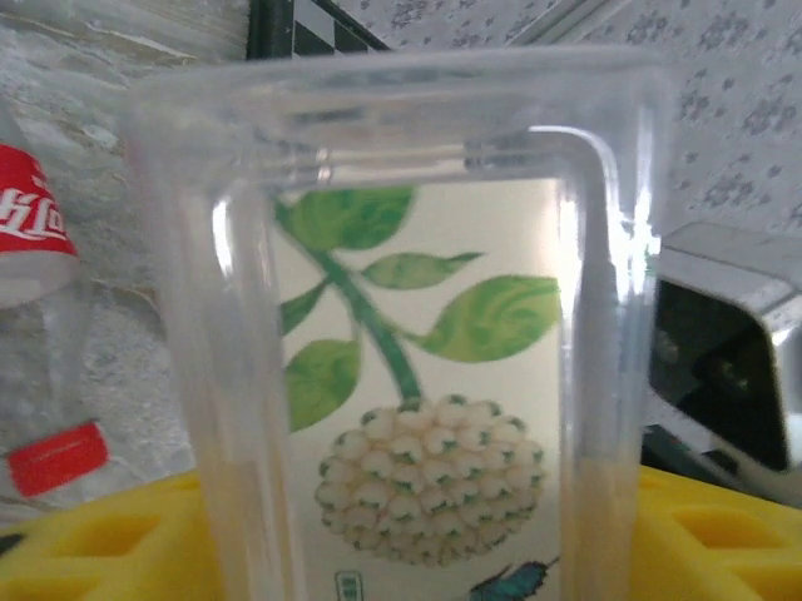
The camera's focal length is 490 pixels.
On a slide of this picture viewed from its printed side, which way from the red-labelled cola bottle at (31, 226) is the leaf-and-white-flower label at (420, 376), left or right? Answer in JSON.
=> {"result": "right"}
Which side of the red-labelled cola bottle at (31, 226), left or right from the camera's view, can a gripper come in from sideways with no risk of bumping the leaf-and-white-flower label at (420, 376)? Answer in JSON.
=> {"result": "left"}
If the two were slid sideways, each keeping its distance from the camera, until they overlapped in the picture, which of the red-labelled cola bottle at (31, 226) or the leaf-and-white-flower label at (420, 376) would be on top? Answer in JSON.
=> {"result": "the leaf-and-white-flower label"}
Sweeping upward from the bottom border of the picture, would the red-labelled cola bottle at (31, 226) be reached after the leaf-and-white-flower label at (420, 376)? Answer in JSON.
=> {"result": "yes"}
